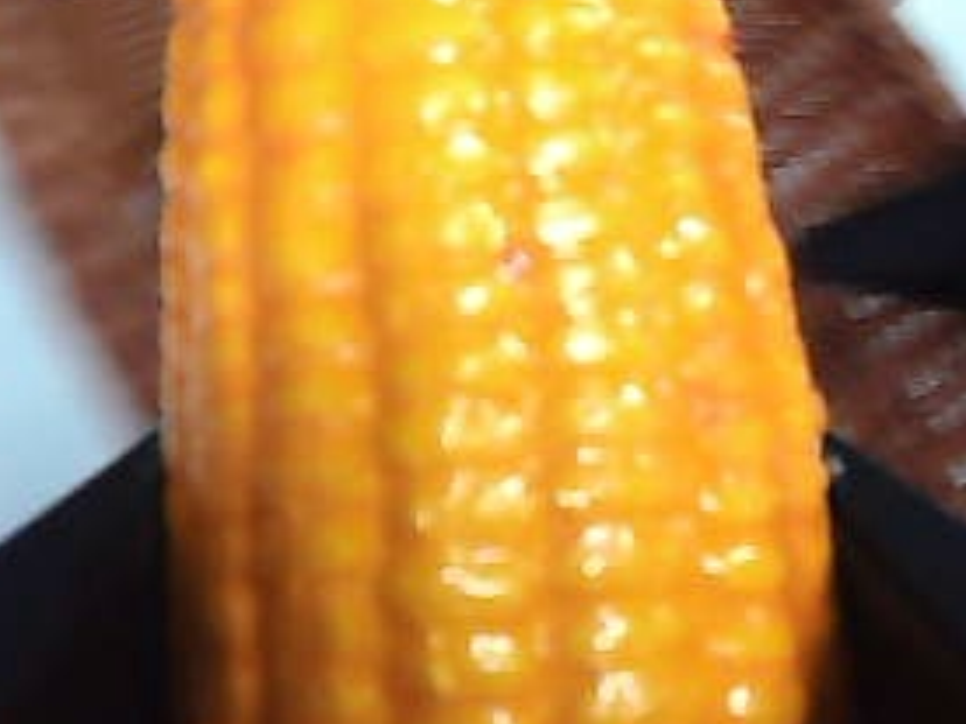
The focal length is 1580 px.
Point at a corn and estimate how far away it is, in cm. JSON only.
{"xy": [502, 550], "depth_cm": 9.3}
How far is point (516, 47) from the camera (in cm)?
10.3
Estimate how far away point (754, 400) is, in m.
0.104
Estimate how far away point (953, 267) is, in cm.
36.1
